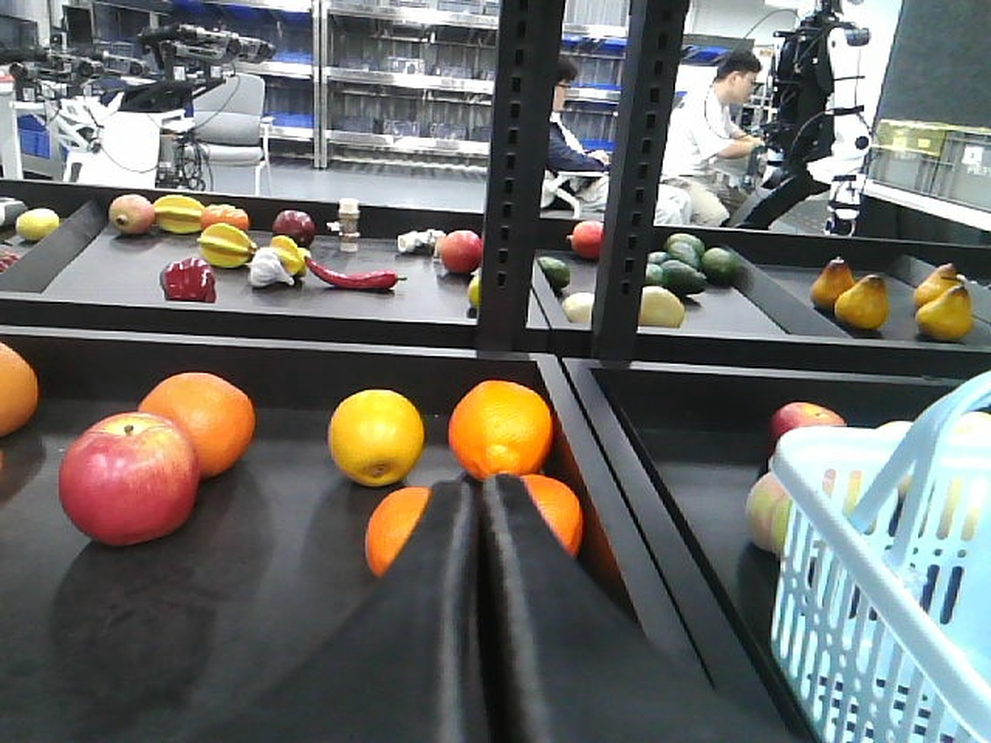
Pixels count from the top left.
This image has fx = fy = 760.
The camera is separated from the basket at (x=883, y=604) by 13.6 in.
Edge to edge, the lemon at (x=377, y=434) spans 3.2 in.
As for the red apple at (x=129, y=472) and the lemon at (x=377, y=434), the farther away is the lemon.
